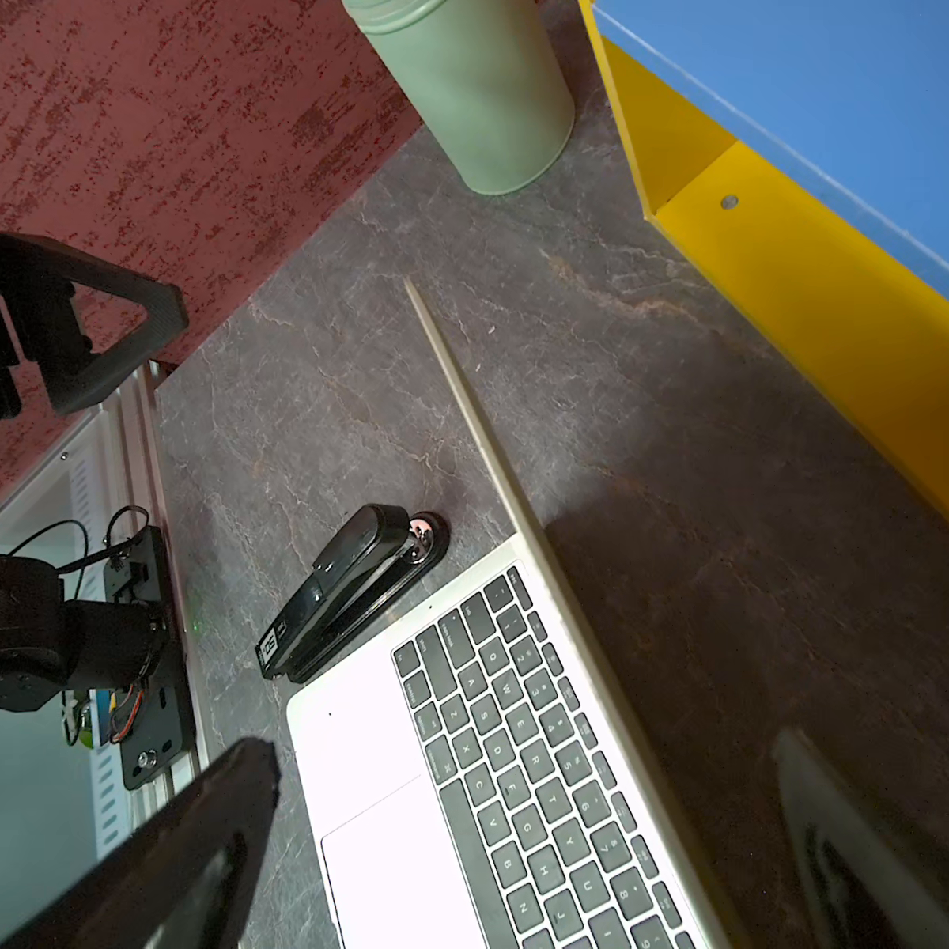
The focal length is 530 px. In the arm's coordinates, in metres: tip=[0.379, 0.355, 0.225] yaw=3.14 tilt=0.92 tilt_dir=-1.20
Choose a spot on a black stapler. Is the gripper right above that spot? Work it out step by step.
Black stapler: at (357, 587)
Spot straight below the gripper: (692, 717)
Offset right in the picture ~ -0.196 m
Offset up in the picture ~ 0.068 m
Picture right, in the arm's axes = (cos(yaw), sin(yaw)) = (cos(3.14), sin(3.14)) = (-1.000, 0.002)
Picture up, in the arm's axes = (-sin(yaw), cos(yaw)) = (-0.002, -1.000)
Move = offset right * picture right + offset up * picture up = -0.196 * (-1.000, 0.002) + 0.068 * (-0.002, -1.000) = (0.196, -0.068) m
Goal = tip + move = (0.379, 0.355) + (0.196, -0.068) = (0.575, 0.287) m
Length of the move = sqrt(0.196**2 + (-0.068)**2) = 0.207 m
Lined up (within 0.02 m)? 0.207 >= 0.02, so no
